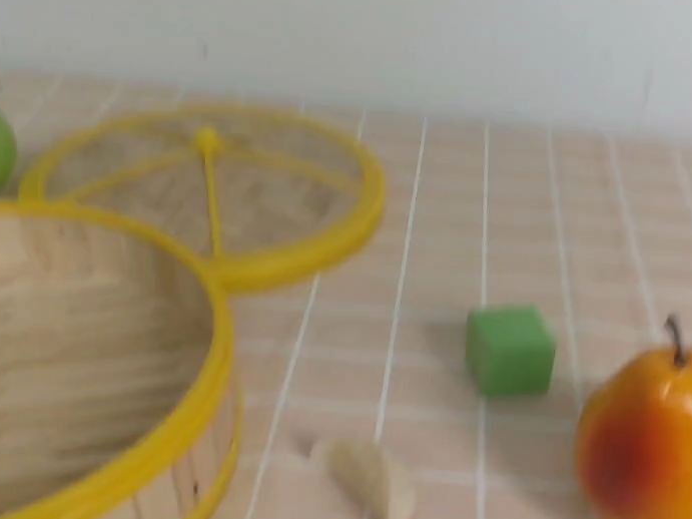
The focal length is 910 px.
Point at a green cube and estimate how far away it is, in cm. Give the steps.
Position in the image: (509, 335)
Endpoints: (466, 351), (555, 351)
Size in pixels = 555 − 466 = 89 px
True size ≈ 4.5 cm
Distance = focal length × true size / size in pixels = 910 × 4.5 / 89 = 46.0 cm
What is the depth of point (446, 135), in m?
0.682
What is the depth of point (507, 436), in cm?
41.6
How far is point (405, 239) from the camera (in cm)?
55.1
